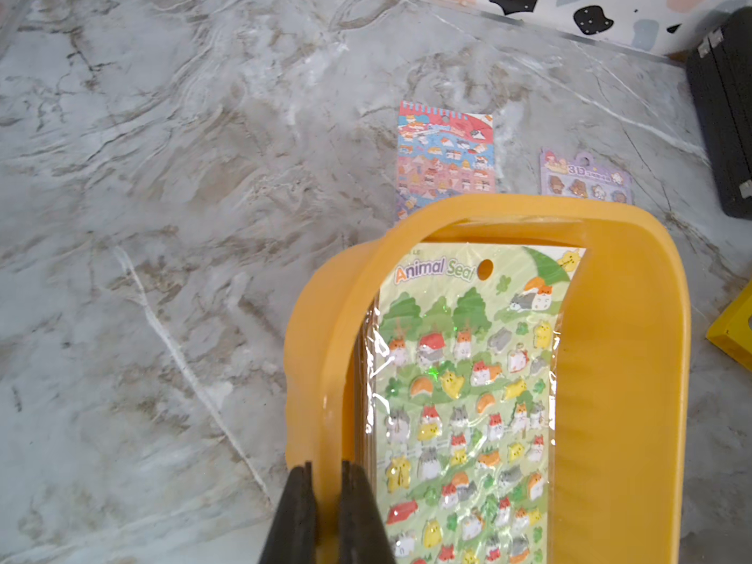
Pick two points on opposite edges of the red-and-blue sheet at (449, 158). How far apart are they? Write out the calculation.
Physical span ≈ 9.5 cm
Edge pixels: (397, 160), (494, 157)
Apparent span = √((494 − 397)² + (160 − 157)²) = 97 px
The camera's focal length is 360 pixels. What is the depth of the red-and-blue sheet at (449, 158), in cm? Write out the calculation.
Depth = focal length × physical span / apparent span = 360 × 9.5 / 97 = 35.3 cm
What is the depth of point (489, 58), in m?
0.38
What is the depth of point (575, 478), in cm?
17.1
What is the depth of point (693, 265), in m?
0.33
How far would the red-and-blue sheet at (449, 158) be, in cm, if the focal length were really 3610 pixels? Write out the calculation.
Depth = focal length × physical span / apparent span = 3610 × 9.5 / 97 = 353.6 cm
